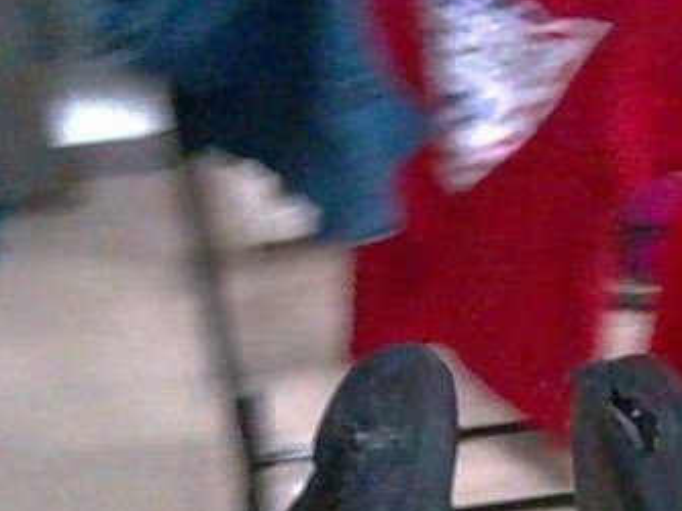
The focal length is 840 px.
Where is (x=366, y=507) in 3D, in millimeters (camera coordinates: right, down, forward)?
(2, 20, 65)

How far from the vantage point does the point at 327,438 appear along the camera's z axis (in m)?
0.08

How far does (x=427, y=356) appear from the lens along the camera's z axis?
0.317 feet

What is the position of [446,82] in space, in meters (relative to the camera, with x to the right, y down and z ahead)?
(0.099, -0.159, 0.777)

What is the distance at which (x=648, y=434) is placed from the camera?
71 mm

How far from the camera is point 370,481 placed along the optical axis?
68mm

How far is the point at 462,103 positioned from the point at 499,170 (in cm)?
7.1

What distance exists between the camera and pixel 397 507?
0.213 feet

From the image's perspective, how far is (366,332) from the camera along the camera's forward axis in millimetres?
960

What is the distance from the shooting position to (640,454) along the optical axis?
6.9 centimetres

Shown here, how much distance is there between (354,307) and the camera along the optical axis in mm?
946

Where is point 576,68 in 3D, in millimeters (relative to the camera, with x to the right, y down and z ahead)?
(205, -162, 712)

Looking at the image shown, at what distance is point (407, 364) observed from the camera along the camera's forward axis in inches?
3.65
